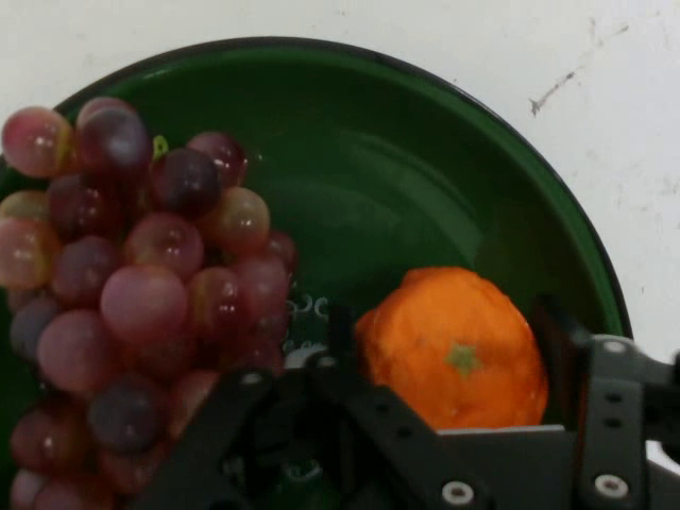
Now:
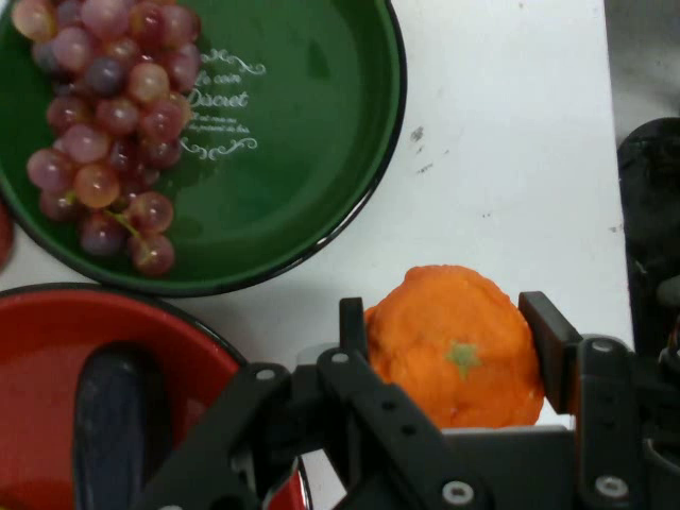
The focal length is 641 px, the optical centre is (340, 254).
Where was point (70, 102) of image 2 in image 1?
[55, 425]
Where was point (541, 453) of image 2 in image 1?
on the gripper
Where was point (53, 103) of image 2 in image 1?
[29, 420]
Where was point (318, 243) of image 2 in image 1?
out of view
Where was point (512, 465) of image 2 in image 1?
on the gripper
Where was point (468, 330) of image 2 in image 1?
moved
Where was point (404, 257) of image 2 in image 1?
out of view
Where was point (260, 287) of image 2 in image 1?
out of view
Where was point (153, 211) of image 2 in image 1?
out of view
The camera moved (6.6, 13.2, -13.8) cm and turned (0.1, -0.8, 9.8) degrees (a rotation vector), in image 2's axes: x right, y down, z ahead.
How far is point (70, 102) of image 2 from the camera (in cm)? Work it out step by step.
Same point in image 1: (55, 425)
Lens distortion: small
Without the rotation = (55, 425) rotated by (-0.1, 0.8, -9.8) degrees = (99, 470)
Parallax in y = 470 - 102 = 368 px
Pixels from centre = 470 - 254 = 216 px
Depth = (focal length · move down - pixels from centre · move ahead) / parallax = (641 · 13.2 - 216 · (-13.8)) / 368 = (8461.2 - (-2980.8)) / 368 = 11442 / 368 = 31.1 cm
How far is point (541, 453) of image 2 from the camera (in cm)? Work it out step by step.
Same point in image 1: it moves with the camera, so can't triangulate
Depth ≈ 11.1 cm
